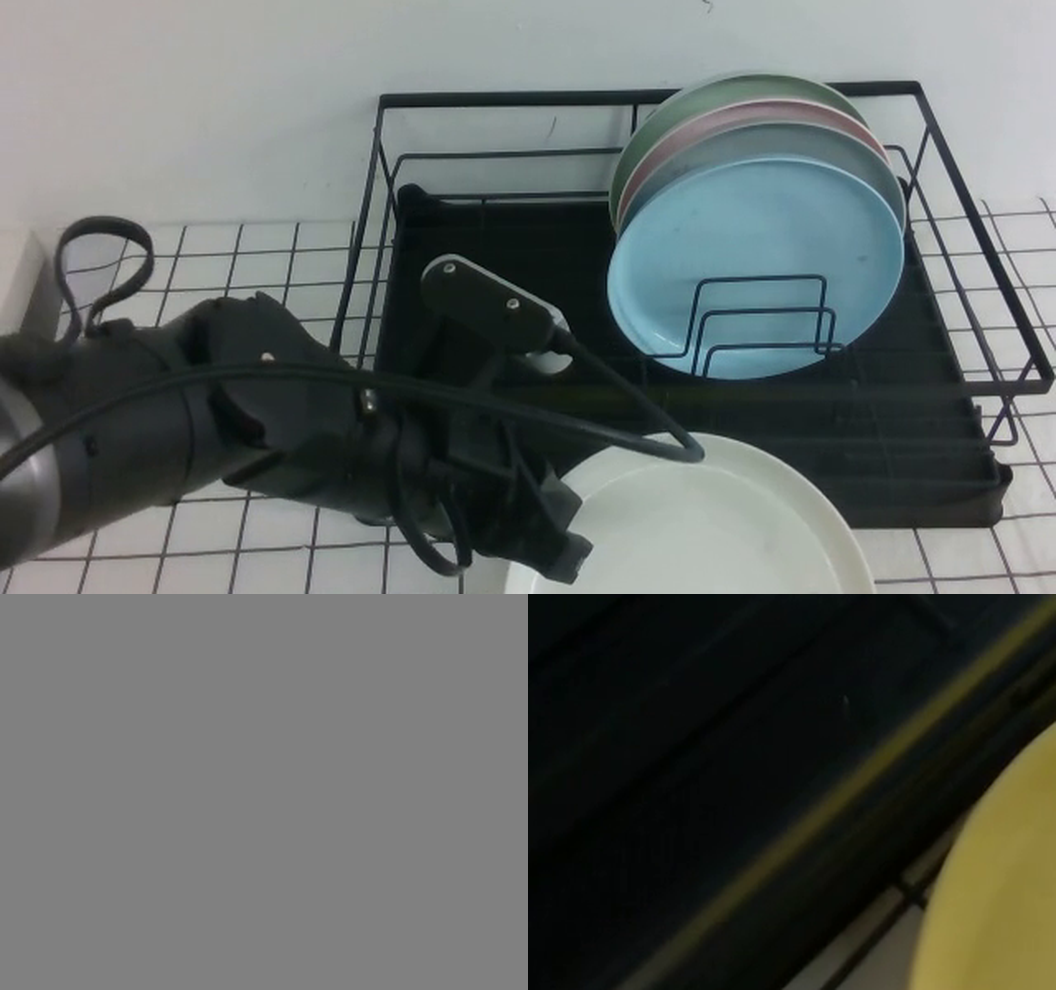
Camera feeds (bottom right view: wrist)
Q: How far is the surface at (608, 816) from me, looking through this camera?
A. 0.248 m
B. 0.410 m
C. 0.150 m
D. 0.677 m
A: A
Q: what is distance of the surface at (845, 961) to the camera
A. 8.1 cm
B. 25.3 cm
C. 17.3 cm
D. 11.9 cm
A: B
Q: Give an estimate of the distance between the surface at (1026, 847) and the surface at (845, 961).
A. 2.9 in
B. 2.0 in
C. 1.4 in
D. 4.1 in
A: B
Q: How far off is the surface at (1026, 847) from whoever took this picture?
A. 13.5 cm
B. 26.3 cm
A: B
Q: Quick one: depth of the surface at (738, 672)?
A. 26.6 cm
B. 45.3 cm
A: A
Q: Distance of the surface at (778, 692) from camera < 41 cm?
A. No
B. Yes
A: B
